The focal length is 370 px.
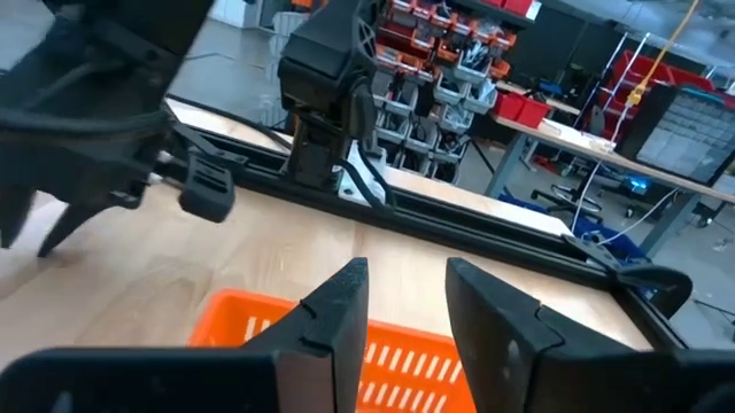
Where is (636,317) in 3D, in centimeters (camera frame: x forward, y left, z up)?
(38.0, -27.4, -11.2)

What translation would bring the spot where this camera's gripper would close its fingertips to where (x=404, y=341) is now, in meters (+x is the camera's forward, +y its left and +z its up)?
(0.083, -0.007, -0.050)

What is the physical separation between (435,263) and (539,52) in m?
4.107

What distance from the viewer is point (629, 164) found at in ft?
6.253

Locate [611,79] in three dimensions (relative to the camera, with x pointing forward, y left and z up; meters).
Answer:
(3.789, -2.474, 1.324)

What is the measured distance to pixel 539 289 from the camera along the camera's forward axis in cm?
38.1

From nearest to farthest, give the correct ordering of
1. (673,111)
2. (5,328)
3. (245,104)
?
(5,328)
(673,111)
(245,104)

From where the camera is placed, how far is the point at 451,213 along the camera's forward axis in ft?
1.441

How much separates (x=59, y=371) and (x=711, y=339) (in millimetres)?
3018

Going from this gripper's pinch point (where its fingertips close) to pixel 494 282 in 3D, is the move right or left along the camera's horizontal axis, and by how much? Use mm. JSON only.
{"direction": "right", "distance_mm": 18}

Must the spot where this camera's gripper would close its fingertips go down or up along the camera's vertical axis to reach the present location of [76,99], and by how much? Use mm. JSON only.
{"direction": "up", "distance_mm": 67}

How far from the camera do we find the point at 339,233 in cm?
36.1

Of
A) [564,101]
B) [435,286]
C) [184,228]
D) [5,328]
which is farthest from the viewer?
[564,101]

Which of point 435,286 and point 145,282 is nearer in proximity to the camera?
point 145,282

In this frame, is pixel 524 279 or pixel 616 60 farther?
pixel 616 60

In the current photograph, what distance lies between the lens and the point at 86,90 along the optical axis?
16.9 cm

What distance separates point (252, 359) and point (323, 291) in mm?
46

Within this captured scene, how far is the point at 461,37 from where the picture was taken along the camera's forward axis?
5.776 ft

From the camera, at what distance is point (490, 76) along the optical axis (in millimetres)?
1793

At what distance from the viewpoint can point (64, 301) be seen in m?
0.211

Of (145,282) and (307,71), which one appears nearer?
(145,282)

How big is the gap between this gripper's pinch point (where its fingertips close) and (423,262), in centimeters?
25.7

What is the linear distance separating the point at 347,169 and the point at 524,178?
3.510 m

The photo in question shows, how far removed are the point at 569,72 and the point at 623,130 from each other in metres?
1.913

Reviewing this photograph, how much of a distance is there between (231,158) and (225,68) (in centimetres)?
371.1

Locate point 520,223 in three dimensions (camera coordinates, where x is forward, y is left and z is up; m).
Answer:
(0.469, -0.189, -0.018)

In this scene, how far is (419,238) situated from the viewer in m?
0.397
